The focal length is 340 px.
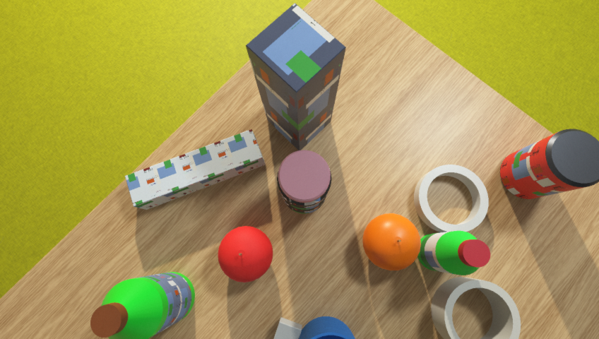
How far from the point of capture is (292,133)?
48.1 cm

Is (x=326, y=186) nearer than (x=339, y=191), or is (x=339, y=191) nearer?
(x=326, y=186)

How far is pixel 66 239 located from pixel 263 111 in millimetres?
353

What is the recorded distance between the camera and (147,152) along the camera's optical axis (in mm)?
1381

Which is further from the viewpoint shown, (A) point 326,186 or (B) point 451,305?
(B) point 451,305

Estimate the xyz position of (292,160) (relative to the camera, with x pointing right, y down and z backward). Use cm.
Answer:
(-0.9, -1.0, -40.5)

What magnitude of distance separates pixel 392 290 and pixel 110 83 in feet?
4.743

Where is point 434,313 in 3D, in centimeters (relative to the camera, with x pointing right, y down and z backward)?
(18.5, 19.6, -46.8)

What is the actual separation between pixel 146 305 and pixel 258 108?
0.323 meters

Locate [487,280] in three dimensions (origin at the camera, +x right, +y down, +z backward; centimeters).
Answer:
(26.8, 15.8, -49.0)

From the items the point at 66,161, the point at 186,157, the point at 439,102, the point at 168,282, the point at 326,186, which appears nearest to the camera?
the point at 326,186

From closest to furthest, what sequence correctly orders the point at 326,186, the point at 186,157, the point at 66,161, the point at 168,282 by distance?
the point at 326,186
the point at 168,282
the point at 186,157
the point at 66,161

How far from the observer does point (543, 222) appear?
1.661 feet

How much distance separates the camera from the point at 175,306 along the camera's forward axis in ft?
1.368

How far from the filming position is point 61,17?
5.018 feet

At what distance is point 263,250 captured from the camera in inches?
17.56

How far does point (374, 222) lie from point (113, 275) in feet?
1.255

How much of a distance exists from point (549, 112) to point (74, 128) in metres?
1.946

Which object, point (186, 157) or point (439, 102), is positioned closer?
point (186, 157)

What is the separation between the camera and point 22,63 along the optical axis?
1.480 metres

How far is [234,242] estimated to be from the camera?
44.2 cm

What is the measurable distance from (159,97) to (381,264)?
1280mm

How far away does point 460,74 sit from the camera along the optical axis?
0.562m
